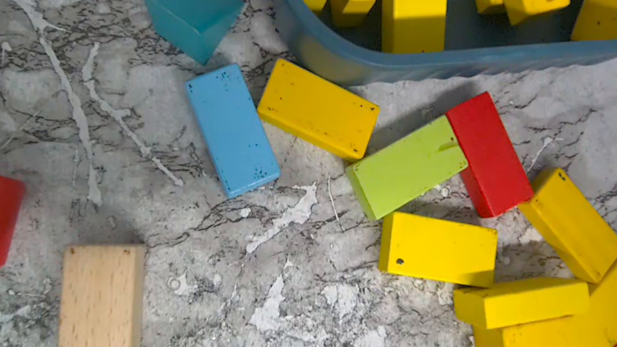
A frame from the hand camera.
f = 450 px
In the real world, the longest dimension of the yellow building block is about 6.2 cm.
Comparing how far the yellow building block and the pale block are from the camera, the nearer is the pale block.
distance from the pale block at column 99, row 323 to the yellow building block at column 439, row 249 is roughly 16.2 cm
